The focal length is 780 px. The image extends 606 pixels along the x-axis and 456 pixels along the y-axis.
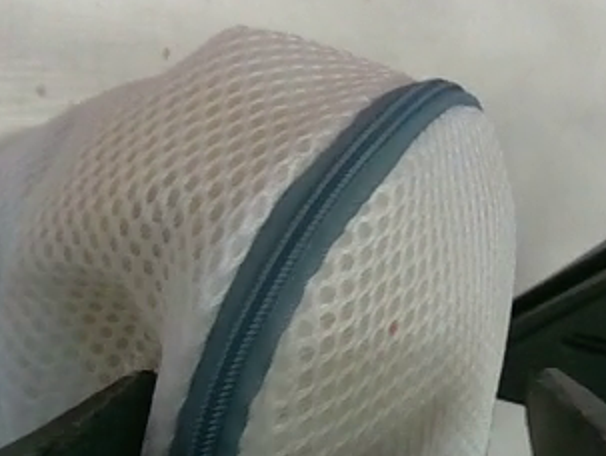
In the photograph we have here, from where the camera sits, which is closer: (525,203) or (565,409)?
(565,409)

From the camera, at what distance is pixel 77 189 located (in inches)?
5.94

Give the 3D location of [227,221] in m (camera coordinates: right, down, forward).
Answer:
(-0.012, -0.001, 0.130)

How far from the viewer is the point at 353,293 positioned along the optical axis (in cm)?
13.0

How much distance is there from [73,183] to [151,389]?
1.62 inches

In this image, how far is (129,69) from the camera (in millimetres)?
251

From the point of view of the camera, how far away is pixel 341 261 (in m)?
0.13

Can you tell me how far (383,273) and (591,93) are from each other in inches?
13.72

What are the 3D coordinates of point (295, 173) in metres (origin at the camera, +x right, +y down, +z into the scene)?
(-0.001, -0.009, 0.133)

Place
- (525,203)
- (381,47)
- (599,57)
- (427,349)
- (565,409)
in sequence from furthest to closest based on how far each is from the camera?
(599,57) → (525,203) → (381,47) → (427,349) → (565,409)

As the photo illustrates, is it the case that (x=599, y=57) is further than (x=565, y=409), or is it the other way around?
(x=599, y=57)

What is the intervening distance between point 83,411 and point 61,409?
39mm

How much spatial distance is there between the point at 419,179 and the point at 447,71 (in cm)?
22.3

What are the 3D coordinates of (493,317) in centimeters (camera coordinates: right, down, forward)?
(4.1, 1.9, 16.2)

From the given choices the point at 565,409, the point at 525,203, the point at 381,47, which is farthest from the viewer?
the point at 525,203

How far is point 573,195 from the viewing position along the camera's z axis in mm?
416

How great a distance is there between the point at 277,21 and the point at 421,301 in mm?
177

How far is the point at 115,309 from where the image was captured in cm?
15.1

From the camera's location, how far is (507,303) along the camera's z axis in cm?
17.2

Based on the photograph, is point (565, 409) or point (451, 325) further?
point (451, 325)

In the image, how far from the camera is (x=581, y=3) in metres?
0.44

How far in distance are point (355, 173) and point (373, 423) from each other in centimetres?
4.3

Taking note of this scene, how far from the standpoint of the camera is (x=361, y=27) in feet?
1.05
